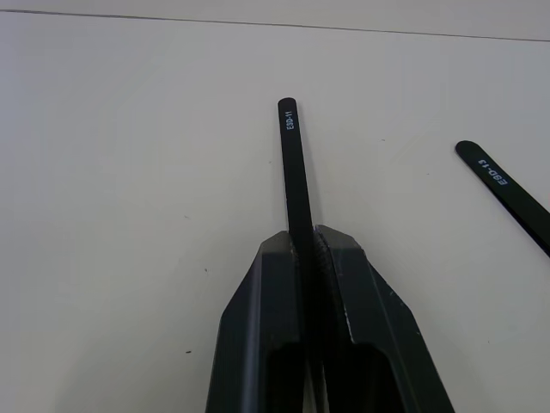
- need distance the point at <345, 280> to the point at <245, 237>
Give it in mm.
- About 42 millimeters.
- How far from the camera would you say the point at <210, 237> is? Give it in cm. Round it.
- About 10 centimeters.
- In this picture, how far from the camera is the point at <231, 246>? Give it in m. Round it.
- About 0.10 meters.
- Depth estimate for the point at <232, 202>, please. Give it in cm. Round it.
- About 11 centimeters.
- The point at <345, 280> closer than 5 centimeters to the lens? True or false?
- False.
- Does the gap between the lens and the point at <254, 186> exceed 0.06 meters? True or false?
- True.
